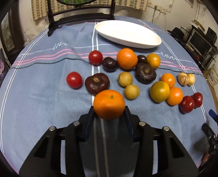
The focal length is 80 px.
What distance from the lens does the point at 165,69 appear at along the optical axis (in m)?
0.192

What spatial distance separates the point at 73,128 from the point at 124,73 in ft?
0.380

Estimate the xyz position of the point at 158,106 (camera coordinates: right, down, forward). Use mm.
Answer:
(93, 38, 135)

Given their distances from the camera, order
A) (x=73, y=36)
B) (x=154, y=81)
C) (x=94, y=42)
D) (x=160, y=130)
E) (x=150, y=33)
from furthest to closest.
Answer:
(x=150, y=33) → (x=73, y=36) → (x=94, y=42) → (x=154, y=81) → (x=160, y=130)

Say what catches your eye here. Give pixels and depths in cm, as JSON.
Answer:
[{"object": "dark wrinkled fruit", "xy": [97, 83], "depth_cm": 13.2}, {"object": "white oval plate", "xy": [149, 42], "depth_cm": 26.3}]

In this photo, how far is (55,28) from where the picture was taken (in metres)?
0.316

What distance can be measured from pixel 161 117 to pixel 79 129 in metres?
0.133

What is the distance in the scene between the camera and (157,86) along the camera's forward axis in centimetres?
12.5

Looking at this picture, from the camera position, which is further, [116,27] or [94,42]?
[116,27]

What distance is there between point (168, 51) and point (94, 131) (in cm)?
36.2

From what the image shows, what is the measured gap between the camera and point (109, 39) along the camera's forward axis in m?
0.214

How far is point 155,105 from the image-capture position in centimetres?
13.7

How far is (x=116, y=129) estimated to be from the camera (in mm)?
111

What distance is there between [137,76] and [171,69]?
0.462ft

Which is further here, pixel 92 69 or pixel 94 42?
pixel 94 42

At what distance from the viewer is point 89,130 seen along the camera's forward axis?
0.077 metres

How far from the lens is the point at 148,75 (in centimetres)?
15.1

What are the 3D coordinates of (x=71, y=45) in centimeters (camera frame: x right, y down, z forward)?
(-11.6, -12.5, 21.5)
